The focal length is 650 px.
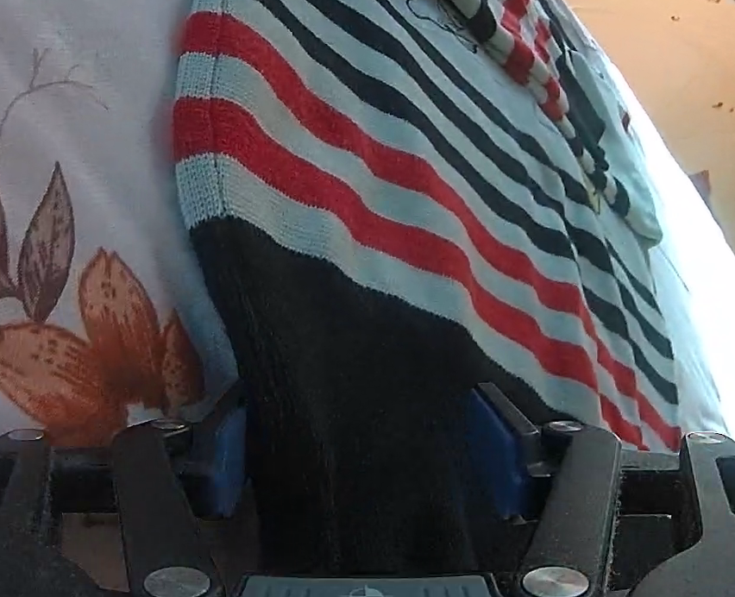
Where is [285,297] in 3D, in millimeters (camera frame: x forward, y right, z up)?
(141, -18, 0)

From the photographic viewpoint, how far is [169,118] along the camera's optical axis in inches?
5.53

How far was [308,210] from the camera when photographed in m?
0.157

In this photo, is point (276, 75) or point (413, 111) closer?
point (276, 75)

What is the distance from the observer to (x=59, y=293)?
105 mm

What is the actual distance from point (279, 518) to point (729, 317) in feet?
2.710

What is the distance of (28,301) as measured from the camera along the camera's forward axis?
9.8cm

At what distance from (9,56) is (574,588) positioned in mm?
128

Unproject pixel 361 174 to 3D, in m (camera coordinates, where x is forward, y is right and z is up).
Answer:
(0.188, -0.002, 0.036)

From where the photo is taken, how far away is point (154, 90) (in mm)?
138

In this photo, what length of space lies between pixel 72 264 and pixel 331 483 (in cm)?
6.7

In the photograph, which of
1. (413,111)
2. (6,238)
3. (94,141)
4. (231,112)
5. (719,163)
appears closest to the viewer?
(6,238)

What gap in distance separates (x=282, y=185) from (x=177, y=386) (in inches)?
2.19

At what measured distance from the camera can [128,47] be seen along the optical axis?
0.134 meters

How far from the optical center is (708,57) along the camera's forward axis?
1978mm

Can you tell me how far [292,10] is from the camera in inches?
7.25

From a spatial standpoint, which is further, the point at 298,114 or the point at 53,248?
the point at 298,114

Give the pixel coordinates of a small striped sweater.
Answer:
(367, 128)
